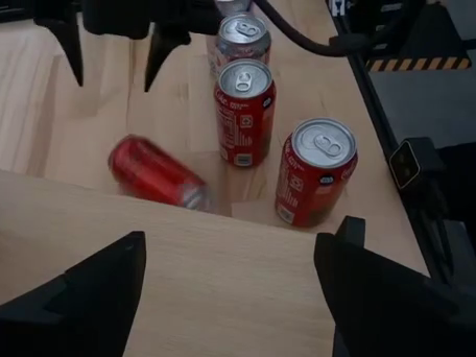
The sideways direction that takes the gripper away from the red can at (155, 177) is right.
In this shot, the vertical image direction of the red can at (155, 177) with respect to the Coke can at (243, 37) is down.
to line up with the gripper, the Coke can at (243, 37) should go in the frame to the left.
